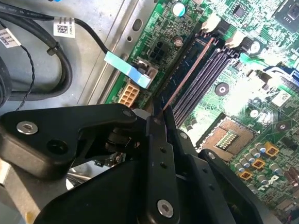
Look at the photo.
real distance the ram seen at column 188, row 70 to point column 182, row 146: 2.1 in
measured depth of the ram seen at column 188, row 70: 5.3 in
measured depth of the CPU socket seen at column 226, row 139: 7.7 in
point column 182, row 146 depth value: 4.3 in
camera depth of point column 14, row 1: 5.8 in
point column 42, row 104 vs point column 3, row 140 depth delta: 4.9 in
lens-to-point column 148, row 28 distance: 5.8 in
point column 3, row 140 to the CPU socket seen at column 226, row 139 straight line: 7.1 in
